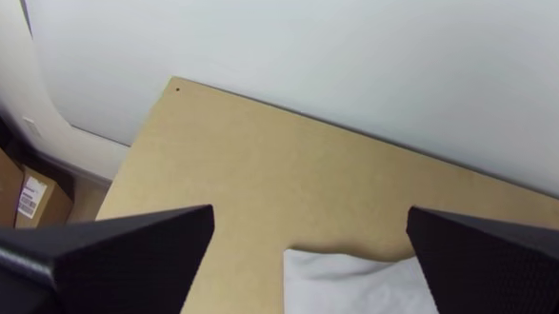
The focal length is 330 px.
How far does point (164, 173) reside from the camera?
477mm

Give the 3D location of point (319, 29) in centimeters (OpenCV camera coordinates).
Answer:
(5.5, -17.9, 43.8)

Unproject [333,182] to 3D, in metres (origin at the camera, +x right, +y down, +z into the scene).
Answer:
(0.086, 0.041, 0.524)

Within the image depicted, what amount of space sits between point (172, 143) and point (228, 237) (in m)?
0.174

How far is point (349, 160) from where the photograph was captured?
21.64 inches

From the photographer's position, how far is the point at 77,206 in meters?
1.219

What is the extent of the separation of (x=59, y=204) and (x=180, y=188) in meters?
1.001

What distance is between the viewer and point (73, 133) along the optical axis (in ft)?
3.013

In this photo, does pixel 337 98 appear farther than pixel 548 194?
No

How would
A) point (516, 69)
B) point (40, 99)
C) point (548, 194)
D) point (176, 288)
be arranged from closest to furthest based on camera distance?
point (176, 288) < point (516, 69) < point (548, 194) < point (40, 99)

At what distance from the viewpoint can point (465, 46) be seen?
39.8 cm

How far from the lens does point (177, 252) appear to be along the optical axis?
84 mm

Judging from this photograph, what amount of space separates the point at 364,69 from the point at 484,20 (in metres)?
0.200

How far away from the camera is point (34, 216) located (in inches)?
38.42

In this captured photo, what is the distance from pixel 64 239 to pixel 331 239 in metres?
0.450

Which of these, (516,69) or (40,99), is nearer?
(516,69)

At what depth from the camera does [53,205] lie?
1.071m

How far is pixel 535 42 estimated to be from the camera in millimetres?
352

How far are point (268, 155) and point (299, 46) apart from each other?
17.8 centimetres

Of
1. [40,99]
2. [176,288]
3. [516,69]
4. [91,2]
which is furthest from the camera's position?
[40,99]

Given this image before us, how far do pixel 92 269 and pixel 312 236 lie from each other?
438 mm

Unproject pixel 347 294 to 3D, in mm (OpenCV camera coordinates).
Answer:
(91, 196, 430)

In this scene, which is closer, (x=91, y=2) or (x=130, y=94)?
(x=91, y=2)
